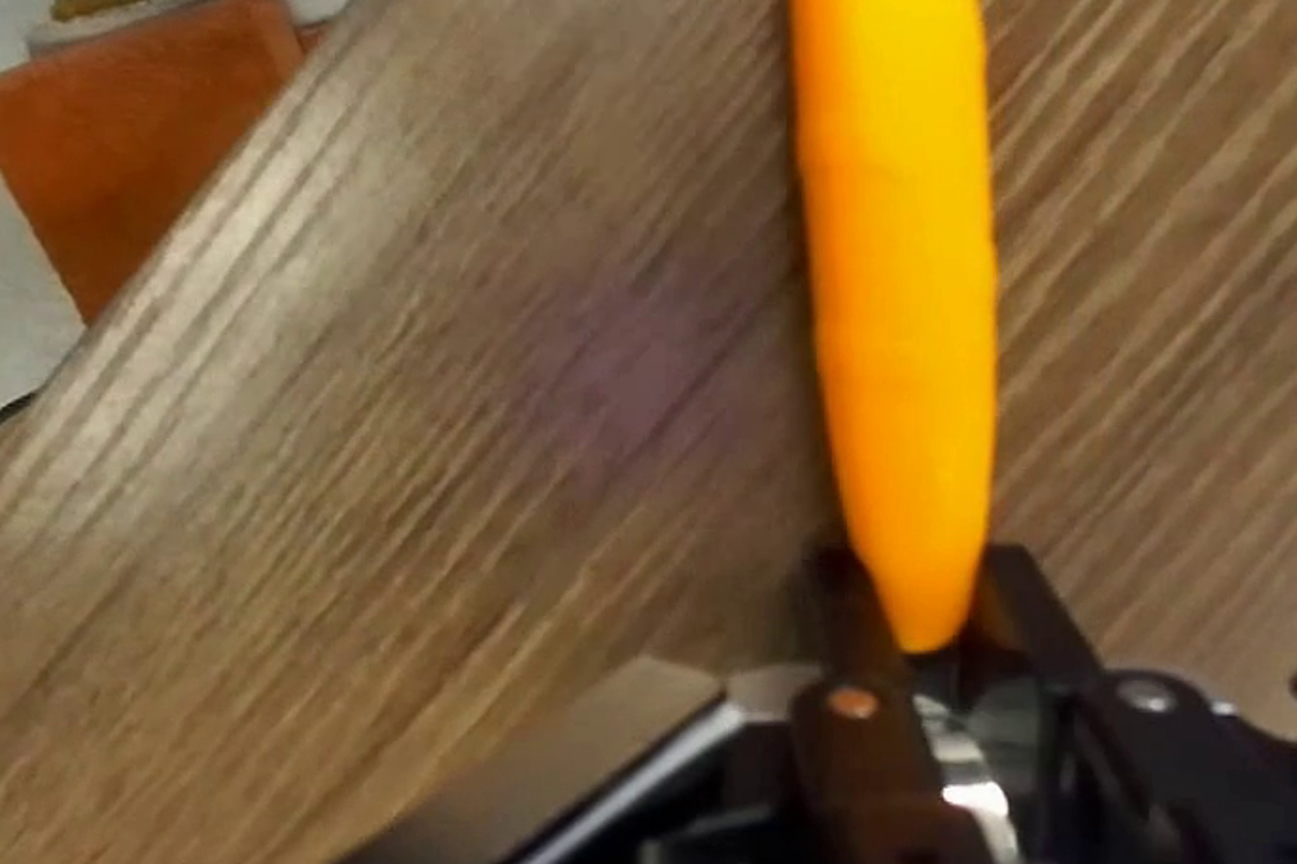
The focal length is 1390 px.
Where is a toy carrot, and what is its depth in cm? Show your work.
Location: (897, 182)
Edges: (804, 232), (993, 222)
Apparent size = √((993 - 804)² + (232 - 222)²) = 189 px
True size ≈ 2.1 cm
Depth = focal length × true size / apparent size = 1390 × 2.1 / 189 = 15.4 cm
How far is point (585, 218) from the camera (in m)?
0.163
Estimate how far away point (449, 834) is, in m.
0.105
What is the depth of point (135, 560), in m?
0.164
